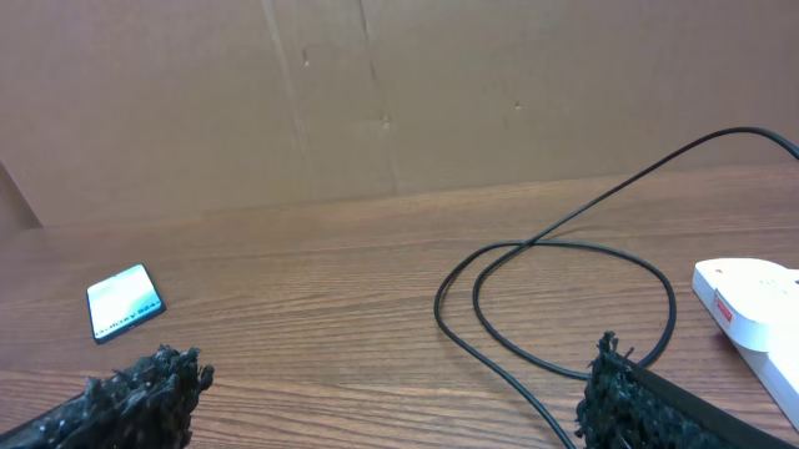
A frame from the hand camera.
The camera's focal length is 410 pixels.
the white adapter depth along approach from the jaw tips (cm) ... 15.7
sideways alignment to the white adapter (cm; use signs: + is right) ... 23.3
